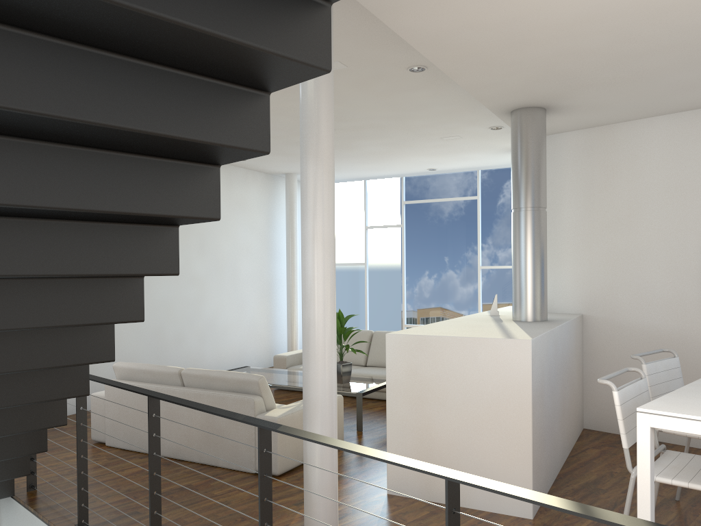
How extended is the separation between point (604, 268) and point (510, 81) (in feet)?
5.70

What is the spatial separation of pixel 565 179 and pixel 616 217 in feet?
1.59

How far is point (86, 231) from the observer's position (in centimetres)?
180

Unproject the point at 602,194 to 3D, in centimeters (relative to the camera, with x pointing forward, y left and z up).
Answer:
(436, -181, 61)

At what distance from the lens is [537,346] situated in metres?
2.96

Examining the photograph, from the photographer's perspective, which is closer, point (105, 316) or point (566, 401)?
point (105, 316)

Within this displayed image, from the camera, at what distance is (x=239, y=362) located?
703cm

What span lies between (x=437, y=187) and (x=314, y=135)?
5345 millimetres

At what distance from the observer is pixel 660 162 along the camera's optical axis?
13.4 ft

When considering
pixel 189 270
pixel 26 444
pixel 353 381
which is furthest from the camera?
pixel 189 270

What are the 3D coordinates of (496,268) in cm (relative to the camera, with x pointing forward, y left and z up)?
(737, -178, 12)

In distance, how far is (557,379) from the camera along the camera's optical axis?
3.47 metres

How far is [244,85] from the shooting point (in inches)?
62.7

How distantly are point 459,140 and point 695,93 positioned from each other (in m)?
2.38

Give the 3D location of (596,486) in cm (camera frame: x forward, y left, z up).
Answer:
(327, -133, -112)

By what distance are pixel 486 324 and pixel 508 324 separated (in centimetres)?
13

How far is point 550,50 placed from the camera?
285 centimetres

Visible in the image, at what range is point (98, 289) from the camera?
207cm

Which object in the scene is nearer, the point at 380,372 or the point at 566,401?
the point at 566,401

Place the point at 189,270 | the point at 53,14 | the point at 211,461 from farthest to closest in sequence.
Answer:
1. the point at 189,270
2. the point at 211,461
3. the point at 53,14

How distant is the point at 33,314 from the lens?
6.31ft

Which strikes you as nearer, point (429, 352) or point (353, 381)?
point (429, 352)

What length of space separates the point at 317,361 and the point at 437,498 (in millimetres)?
1080
